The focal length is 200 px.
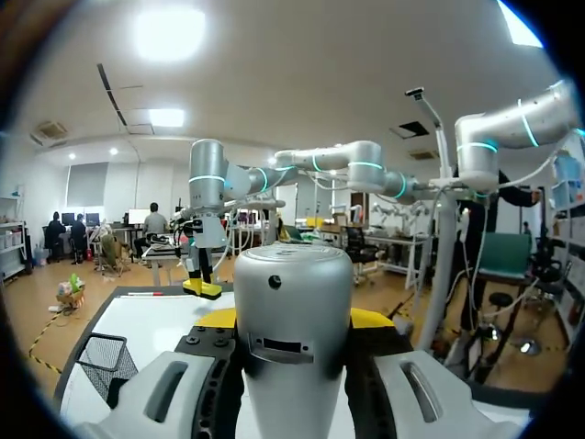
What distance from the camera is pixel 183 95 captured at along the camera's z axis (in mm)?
1932

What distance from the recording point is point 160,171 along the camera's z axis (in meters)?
3.932

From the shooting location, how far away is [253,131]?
3394 mm

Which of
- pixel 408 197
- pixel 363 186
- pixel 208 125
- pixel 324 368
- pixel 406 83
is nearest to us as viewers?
pixel 324 368

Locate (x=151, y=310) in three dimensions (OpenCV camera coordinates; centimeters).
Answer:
(-40.4, 25.5, 40.1)

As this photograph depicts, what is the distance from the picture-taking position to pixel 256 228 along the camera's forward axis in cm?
479.0

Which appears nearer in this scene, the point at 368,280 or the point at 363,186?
the point at 363,186

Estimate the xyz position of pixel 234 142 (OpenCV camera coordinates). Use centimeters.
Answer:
(-124.9, -165.8, 383.8)

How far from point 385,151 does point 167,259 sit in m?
4.327

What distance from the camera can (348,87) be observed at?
1.933 metres

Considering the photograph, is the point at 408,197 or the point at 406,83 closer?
the point at 408,197

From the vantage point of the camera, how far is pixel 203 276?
0.495 meters

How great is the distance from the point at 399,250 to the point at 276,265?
150.30 inches

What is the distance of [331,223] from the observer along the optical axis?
4.681m

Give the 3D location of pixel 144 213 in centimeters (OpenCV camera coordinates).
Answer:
(-340.7, -17.1, 353.2)

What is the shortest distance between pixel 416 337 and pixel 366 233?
2330 mm

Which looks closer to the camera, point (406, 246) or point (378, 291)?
point (378, 291)

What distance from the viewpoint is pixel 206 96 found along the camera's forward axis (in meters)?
2.102

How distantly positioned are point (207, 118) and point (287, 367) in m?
3.510

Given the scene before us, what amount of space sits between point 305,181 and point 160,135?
378.6 centimetres

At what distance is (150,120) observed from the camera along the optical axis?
2335 mm

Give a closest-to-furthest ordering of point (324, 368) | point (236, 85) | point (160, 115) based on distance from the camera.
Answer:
point (324, 368), point (236, 85), point (160, 115)

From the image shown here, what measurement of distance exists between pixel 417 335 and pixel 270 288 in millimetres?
1920
